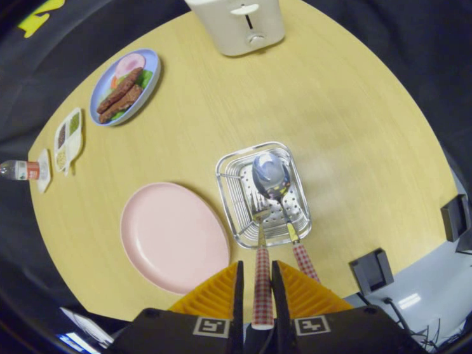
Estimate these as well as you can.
[request] Tell me the distance from the viewpoint to the spot at 357,180.
[reply] approx. 25.0 cm
[request] What is the direct line distance between the pink plate near 172,235 and the round-ish wooden table near 345,120?
[reply] approx. 33.2 cm
[request] The spot at 307,309 or the round-ish wooden table near 345,120: which one is farther away from the camera?
[reply] the round-ish wooden table near 345,120
[request] For this image, determine the depth of the spot at 199,277.
[reply] approx. 28.7 cm
